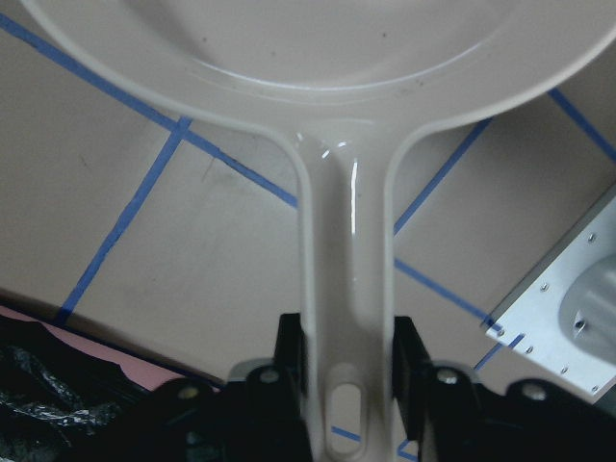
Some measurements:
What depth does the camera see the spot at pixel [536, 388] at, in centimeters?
10.3

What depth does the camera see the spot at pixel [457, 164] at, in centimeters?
46.0

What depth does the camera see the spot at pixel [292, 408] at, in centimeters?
8.7

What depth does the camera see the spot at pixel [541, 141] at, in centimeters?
46.4

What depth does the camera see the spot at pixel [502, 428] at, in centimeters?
8.1

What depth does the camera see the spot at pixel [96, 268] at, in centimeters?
43.3

